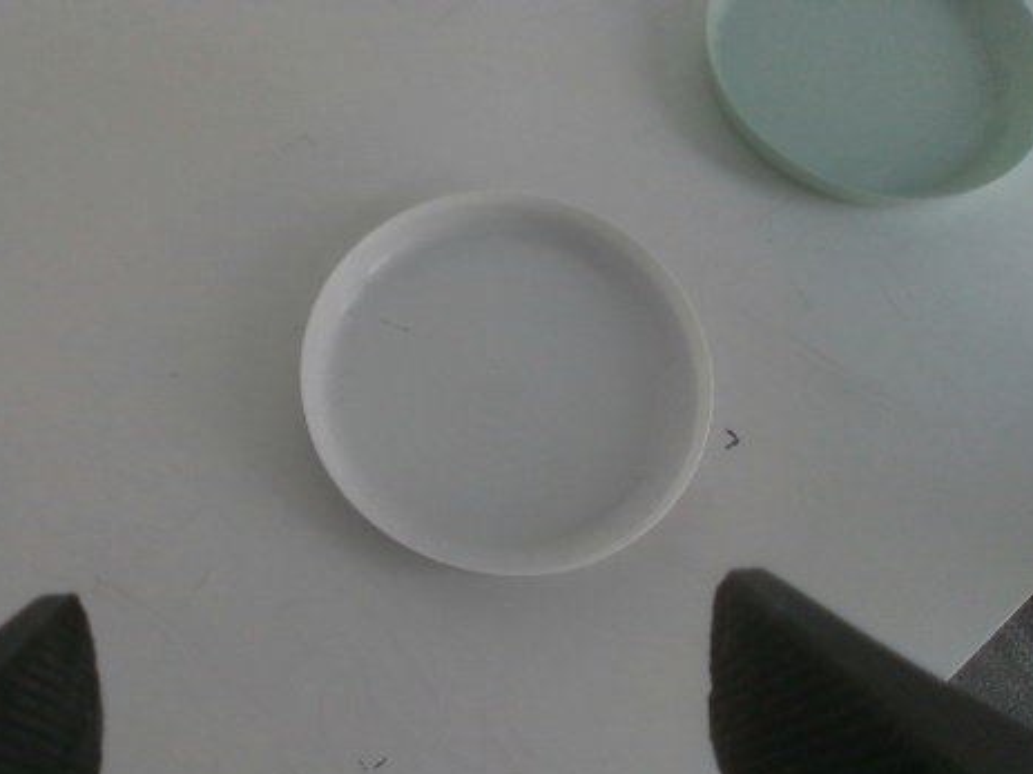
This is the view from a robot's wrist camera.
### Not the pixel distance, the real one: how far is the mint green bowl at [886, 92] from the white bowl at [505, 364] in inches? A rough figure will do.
about 11in

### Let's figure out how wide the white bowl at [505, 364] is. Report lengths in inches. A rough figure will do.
about 7in

